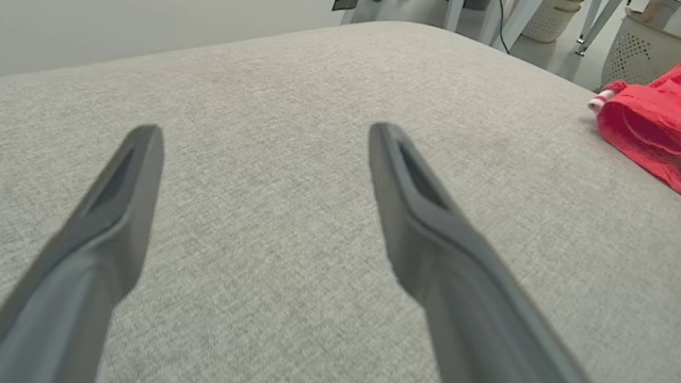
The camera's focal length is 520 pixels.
1. How far is the spot at pixel (297, 270) from where the picture was taken (centimetres)? Number only.
18.8
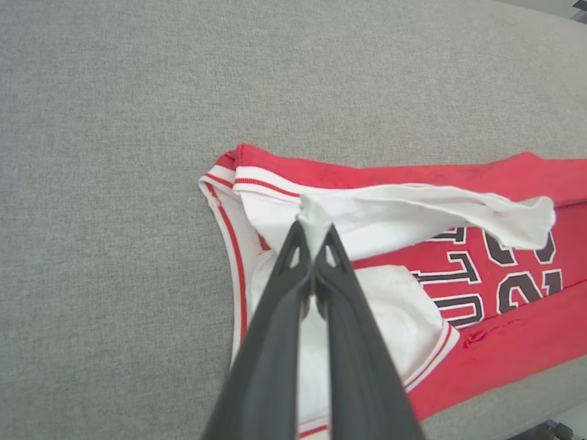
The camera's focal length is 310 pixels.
2. How far is the grey bench located at (56, 181) from where the picture was taken (centimetres)? Number only.
19.0
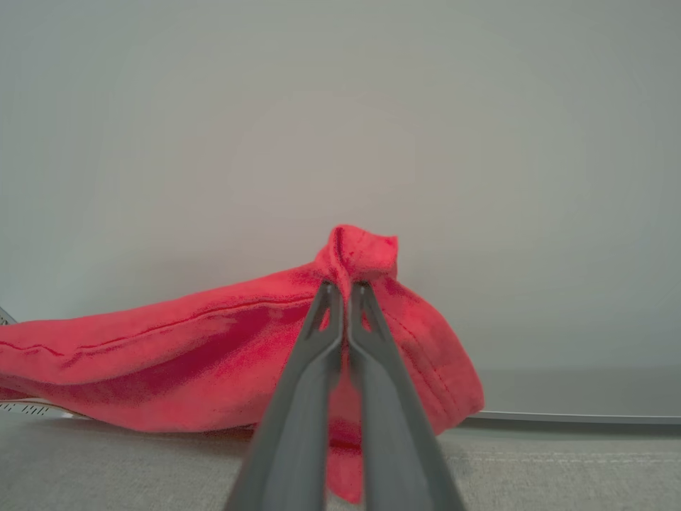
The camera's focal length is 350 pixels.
3. How far is the spot at pixel (150, 163) from where the picture was taken (centimetres)? Number only.
29.6
